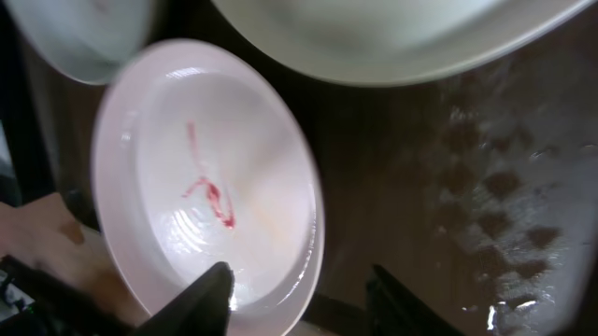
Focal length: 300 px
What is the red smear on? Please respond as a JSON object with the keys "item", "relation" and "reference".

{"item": "red smear", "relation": "on", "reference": "white dish"}

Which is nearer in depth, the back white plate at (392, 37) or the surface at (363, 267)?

the back white plate at (392, 37)

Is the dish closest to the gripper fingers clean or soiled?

Soiled

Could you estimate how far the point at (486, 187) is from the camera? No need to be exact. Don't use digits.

thirteen centimetres

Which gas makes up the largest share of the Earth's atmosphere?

Nitrogen

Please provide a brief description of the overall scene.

Several pale, rounded dishes are seen from above against a dark, shiny surface, part of which shows a diamond pattern. One whole dish has a red streak in it, while others are cut off by the top of the picture. Two dark gripper fingers extend in from the bottom edge.

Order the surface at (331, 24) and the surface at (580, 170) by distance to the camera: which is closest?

the surface at (580, 170)

